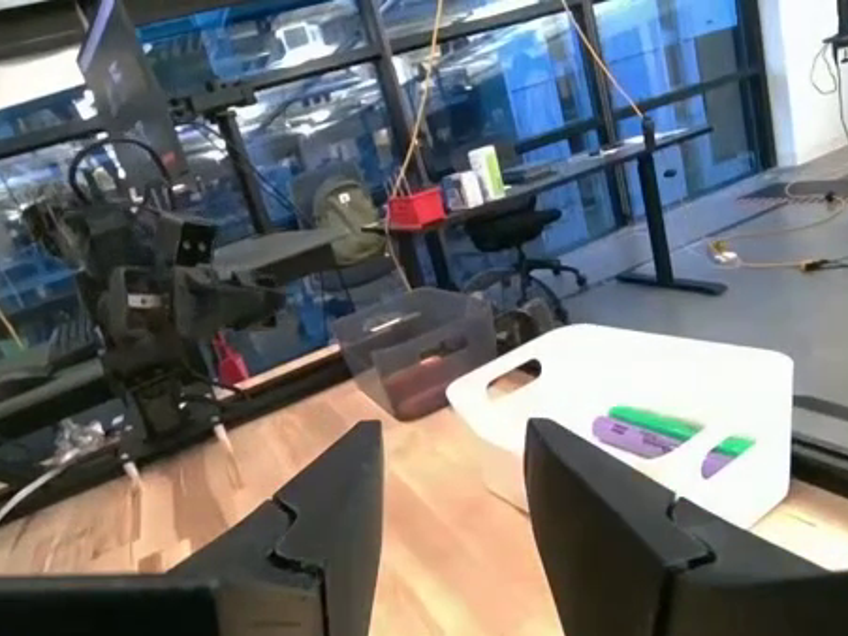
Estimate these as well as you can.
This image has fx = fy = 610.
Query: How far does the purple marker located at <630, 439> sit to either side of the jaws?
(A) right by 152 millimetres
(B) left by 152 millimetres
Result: A
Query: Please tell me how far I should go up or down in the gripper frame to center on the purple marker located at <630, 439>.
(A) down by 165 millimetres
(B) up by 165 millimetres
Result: A
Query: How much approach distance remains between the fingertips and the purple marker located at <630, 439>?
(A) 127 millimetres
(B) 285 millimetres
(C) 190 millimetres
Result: B
